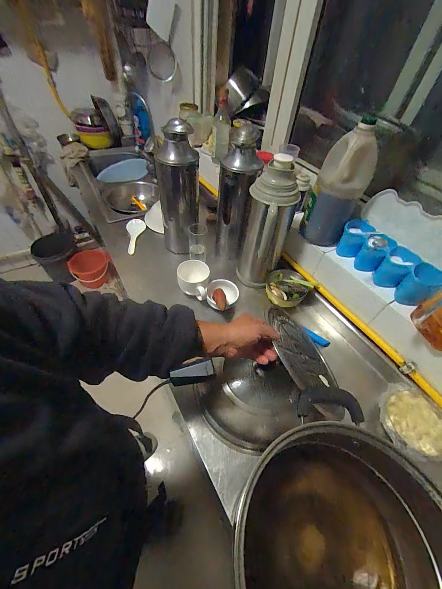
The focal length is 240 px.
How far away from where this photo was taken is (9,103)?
4.078ft

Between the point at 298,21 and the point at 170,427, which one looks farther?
the point at 170,427

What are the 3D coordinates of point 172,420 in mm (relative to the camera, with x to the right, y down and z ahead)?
(-237, 612, 1176)

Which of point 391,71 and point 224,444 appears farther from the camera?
point 391,71

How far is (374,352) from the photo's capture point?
62.9 centimetres

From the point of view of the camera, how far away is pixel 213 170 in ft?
3.466

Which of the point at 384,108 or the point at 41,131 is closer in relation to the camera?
the point at 384,108

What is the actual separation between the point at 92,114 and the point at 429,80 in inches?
55.97

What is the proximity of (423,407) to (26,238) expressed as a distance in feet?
7.070

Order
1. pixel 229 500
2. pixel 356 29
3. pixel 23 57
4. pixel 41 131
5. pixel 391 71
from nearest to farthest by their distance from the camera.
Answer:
pixel 229 500, pixel 356 29, pixel 391 71, pixel 23 57, pixel 41 131

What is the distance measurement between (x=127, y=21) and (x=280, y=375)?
4.411ft

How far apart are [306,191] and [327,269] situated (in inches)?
10.18

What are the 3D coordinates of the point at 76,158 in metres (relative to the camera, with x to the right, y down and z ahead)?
(-0.789, -0.744, 1.327)

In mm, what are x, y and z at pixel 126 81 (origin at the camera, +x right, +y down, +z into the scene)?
(-427, -961, 1097)

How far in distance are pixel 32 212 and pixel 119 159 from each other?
676mm

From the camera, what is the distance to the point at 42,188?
1464 mm

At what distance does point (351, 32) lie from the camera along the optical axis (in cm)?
67.9

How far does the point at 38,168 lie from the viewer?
1405 millimetres

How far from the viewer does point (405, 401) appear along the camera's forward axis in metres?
0.526

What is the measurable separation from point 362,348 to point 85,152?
1.583 meters

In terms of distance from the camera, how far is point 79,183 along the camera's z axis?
111.6 cm

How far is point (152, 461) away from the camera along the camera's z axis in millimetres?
1131

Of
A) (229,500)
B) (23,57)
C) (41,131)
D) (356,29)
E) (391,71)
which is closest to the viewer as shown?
(229,500)
